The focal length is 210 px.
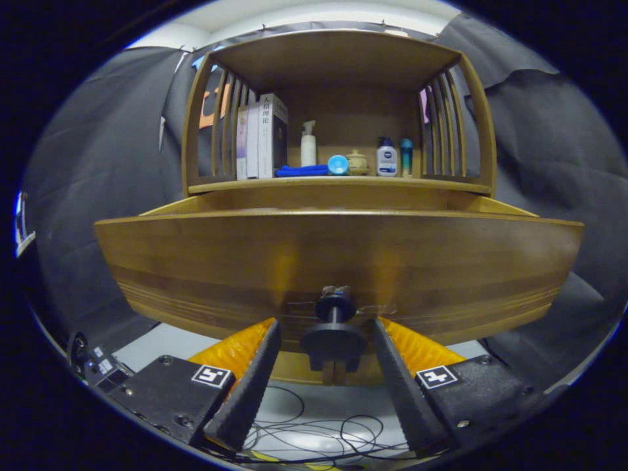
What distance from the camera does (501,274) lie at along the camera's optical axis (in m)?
0.115

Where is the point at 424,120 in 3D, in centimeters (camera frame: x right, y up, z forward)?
(32.5, 40.7, 47.5)

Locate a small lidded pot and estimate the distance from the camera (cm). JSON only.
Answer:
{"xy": [356, 163], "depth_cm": 52.7}

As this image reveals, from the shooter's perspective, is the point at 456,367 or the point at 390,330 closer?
the point at 456,367

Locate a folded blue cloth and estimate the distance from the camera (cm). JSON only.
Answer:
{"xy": [301, 171], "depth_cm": 49.3}

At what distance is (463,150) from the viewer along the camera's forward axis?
32.4 centimetres

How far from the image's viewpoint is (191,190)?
1.049ft

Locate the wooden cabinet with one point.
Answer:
[339, 61]

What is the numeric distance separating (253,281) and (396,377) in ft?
0.366

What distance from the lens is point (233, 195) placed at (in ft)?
1.109

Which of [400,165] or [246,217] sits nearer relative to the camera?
[246,217]

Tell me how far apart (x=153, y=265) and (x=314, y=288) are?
14.6 centimetres

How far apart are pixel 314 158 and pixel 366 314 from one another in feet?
1.783

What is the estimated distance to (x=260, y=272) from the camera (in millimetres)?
134

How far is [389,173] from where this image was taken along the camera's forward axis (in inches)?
22.00

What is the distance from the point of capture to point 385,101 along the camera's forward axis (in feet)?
1.699

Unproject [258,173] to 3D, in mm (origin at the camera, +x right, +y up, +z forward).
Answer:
(-141, 178, 497)

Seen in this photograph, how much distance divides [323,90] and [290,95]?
0.112 m

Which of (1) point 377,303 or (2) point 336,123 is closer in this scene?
(1) point 377,303

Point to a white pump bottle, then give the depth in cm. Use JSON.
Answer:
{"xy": [308, 143], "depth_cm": 55.5}

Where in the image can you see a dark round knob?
[334, 327]

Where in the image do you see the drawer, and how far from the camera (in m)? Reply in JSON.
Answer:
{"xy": [339, 261], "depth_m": 0.126}

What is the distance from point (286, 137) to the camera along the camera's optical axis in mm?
582
